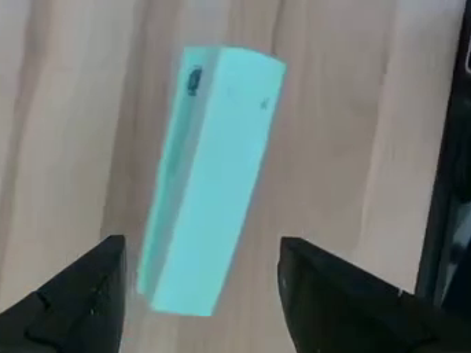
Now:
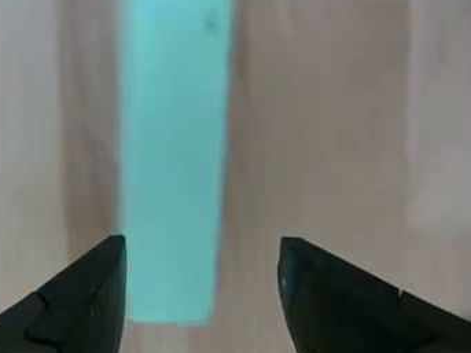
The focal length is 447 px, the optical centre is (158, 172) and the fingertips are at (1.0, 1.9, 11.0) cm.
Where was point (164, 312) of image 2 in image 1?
[180, 305]
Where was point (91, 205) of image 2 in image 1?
[126, 216]
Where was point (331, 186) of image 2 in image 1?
[305, 229]
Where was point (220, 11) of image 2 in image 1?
[271, 96]
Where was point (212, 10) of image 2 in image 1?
[267, 95]
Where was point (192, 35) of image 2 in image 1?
[249, 109]
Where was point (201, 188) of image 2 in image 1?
[233, 218]
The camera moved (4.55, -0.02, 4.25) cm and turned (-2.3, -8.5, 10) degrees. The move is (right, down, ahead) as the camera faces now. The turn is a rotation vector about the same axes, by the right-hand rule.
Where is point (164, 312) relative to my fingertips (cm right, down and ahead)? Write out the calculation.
Match in image 1: (180, 305)
Lens distortion: small
Corrected for the turn = (180, 305) rotated by (2.3, 8.5, -10) degrees = (268, 277)
Disparity in x = 268 − 164 = 104 px
Pixels from centre = 268 − 158 = 110 px
Depth = (focal length × move right − pixels from centre × move ahead) / disparity = (447 × 4.55 − 110 × 4.25) / 104 = (2033.85 − 467.5) / 104 = 1566.35 / 104 = 15.1 cm
Right of the camera = (x − centre x) × depth / focal length = (164 − 158) × 15.1 / 447 = 0.2 cm
Down from the camera = (y − centre y) × depth / focal length = (312 − 172) × 15.1 / 447 = 4.7 cm
Offset = (right, down, depth) − fingertips = (0.2, 4.7, 15.1) − (1.0, 1.9, 11.0) = (-0.8, 2.8, 4.1) cm
Would closing now pinch that exact spot? no
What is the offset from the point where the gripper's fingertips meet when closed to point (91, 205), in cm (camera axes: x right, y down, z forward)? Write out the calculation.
Match in image 1: (126, 216)
Lens distortion: small
Corrected for the turn = (126, 216) rotated by (2.3, 8.5, -10) degrees = (199, 197)
Disparity in x = 199 − 91 = 108 px
Pixels from centre = 199 − 158 = 41 px
Depth = (focal length × move right − pixels from centre × move ahead) / disparity = (447 × 4.55 − 41 × 4.25) / 108 = (2033.85 − 174.25) / 108 = 1859.6 / 108 = 17.2 cm
Right of the camera = (x − centre x) × depth / focal length = (91 − 158) × 17.2 / 447 = -2.6 cm
Down from the camera = (y − centre y) × depth / focal length = (205 − 172) × 17.2 / 447 = 1.3 cm
Offset = (right, down, depth) − fingertips = (-2.6, 1.3, 17.2) − (1.0, 1.9, 11.0) = (-3.6, -0.6, 6.2) cm
Would closing now pinch that exact spot? no
